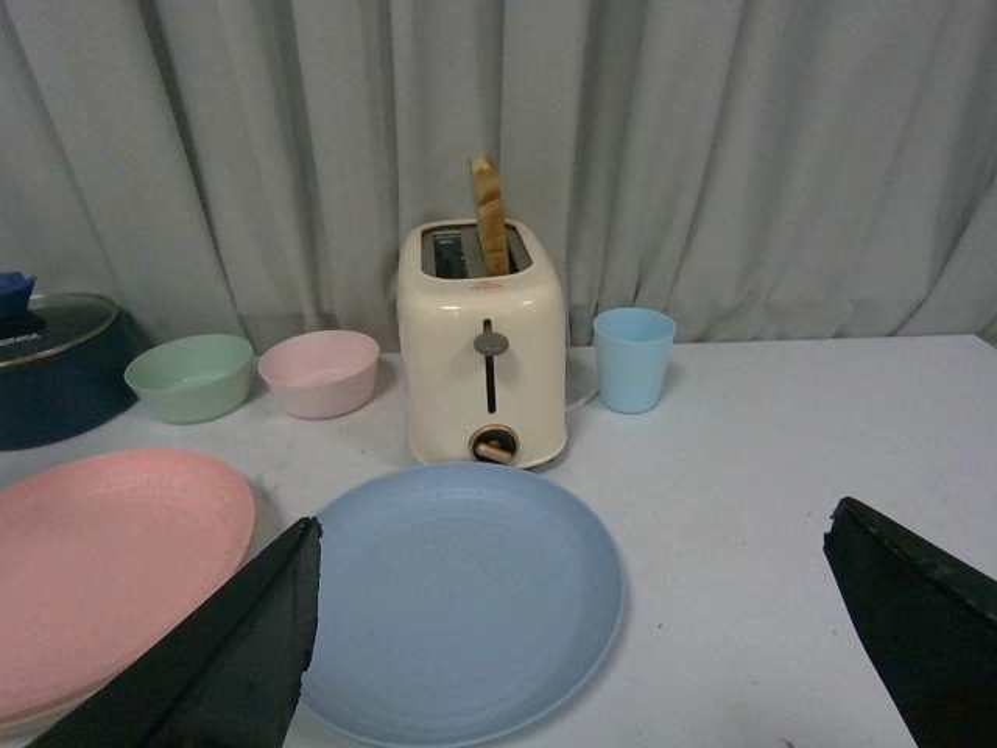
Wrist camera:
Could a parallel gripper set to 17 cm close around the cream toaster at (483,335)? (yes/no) yes
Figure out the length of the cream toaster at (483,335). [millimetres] 178 mm
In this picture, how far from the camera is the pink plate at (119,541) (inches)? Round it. 18 in
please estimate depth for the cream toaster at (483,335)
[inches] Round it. 17 in
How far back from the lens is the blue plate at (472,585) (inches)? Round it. 16 in
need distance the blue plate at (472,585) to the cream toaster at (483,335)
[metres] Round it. 0.17 m
